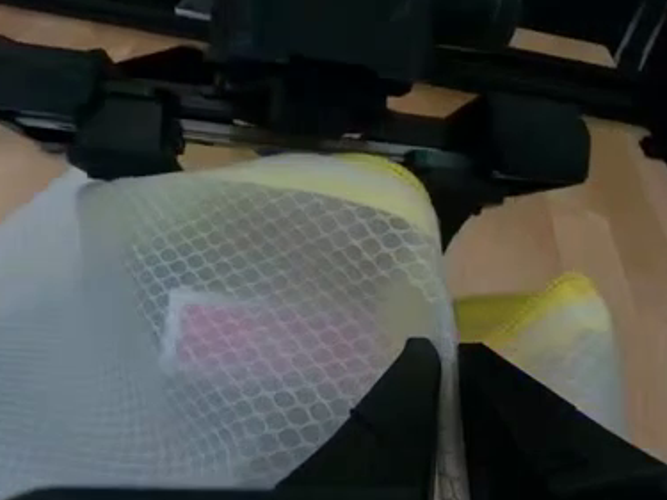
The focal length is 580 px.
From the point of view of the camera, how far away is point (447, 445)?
0.090 meters

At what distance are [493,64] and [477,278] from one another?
27.6 centimetres

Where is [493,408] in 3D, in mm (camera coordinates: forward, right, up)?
(71, 20, -20)

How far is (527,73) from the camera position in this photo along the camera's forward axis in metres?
0.528

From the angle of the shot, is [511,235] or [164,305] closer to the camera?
[164,305]

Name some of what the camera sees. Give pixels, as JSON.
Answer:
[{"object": "mesh", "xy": [225, 328]}]

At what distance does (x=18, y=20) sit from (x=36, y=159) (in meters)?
0.219

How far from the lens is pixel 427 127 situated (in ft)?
0.660

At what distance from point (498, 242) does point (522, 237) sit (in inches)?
0.76

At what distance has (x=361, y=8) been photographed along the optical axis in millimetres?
141

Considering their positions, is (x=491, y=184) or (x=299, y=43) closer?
(x=299, y=43)

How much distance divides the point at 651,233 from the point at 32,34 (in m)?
0.527

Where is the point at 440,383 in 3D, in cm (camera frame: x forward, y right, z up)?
(8.4, 1.6, -2.0)

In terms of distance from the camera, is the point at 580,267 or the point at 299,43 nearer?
the point at 299,43

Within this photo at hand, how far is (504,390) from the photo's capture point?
0.249 feet

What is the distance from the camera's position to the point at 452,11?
17.3cm

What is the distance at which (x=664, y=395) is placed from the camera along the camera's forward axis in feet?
0.964

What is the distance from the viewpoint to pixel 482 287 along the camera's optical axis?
0.341 metres
